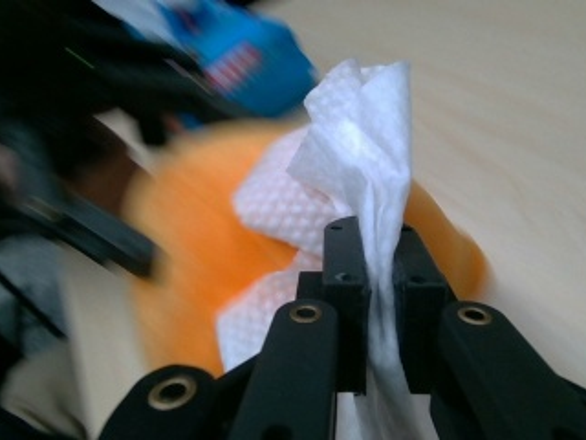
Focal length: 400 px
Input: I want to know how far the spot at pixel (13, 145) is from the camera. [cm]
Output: 17.1 cm
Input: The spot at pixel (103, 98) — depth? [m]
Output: 0.197 m
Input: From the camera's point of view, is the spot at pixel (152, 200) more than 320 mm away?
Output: No
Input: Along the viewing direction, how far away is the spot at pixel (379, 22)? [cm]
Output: 41.0 cm
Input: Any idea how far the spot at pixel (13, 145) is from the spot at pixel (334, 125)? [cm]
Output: 13.4 cm
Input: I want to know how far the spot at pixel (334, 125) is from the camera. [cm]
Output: 12.3 cm
